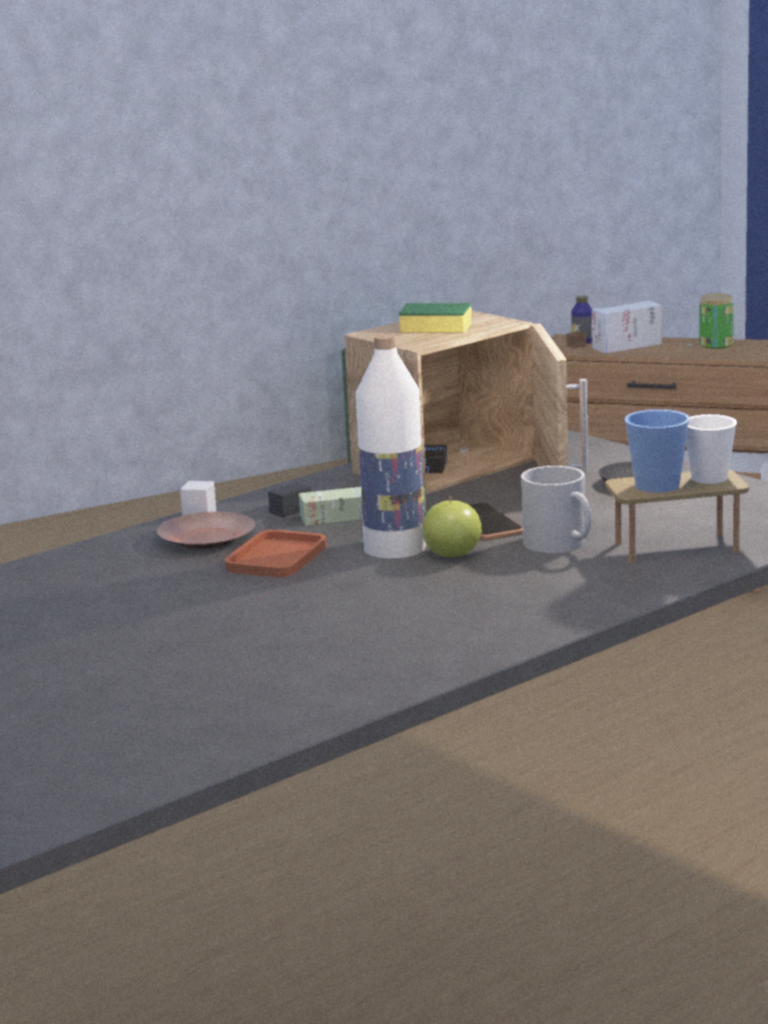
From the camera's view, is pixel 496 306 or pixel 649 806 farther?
pixel 496 306

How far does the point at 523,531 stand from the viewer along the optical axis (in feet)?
9.38

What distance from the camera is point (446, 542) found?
9.154 ft

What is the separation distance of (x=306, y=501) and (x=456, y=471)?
0.32m

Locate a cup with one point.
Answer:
(657, 448)

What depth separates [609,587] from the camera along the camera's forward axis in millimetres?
2688

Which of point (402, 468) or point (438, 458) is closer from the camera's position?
point (402, 468)

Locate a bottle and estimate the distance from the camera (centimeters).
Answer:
(390, 455), 278.8 centimeters

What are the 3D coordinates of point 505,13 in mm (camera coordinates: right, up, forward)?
(360, 1477, 5946)

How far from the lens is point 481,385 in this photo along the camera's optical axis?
329.7cm

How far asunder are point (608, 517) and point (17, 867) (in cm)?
121.5

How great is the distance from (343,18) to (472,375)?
269.2 cm

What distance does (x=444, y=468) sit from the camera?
3209 millimetres

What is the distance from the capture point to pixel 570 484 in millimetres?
2801

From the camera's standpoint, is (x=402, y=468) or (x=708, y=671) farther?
(x=708, y=671)

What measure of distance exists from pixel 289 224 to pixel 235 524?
2.95 meters

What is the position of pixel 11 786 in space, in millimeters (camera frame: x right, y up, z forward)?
(-408, -301, 2198)

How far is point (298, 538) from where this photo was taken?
9.567 ft

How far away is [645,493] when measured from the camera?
2.76 metres
